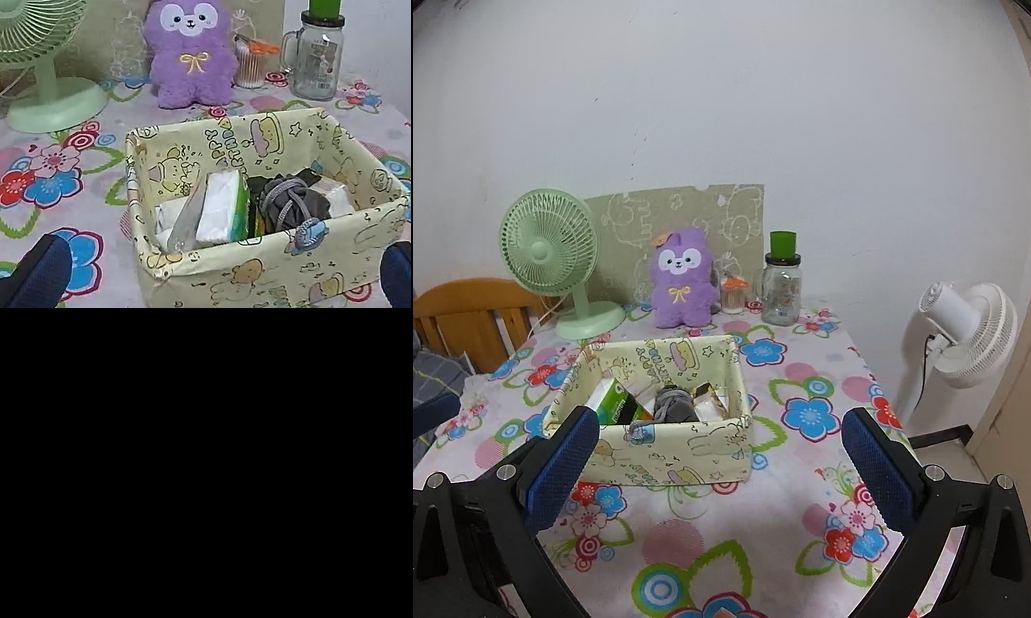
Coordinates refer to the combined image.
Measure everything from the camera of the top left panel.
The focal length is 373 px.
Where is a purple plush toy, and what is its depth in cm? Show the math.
Position in the image: (189, 45)
Edge pixels: (149, 48), (231, 37)
Size in pixels = √((231 - 149)² + (48 - 37)²) = 83 px
Real size ≈ 13.4 cm
Distance from the camera = focal length · real size / size in pixels = 373 · 13.4 / 83 = 60.2 cm
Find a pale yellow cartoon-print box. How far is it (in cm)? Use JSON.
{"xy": [269, 278], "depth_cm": 22.9}
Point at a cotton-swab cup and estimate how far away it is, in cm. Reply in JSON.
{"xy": [251, 66], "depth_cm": 63.5}
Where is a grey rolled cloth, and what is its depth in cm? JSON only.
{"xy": [290, 193], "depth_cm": 28.3}
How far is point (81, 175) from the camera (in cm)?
42.8
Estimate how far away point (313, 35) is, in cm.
57.0
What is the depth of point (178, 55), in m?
0.557
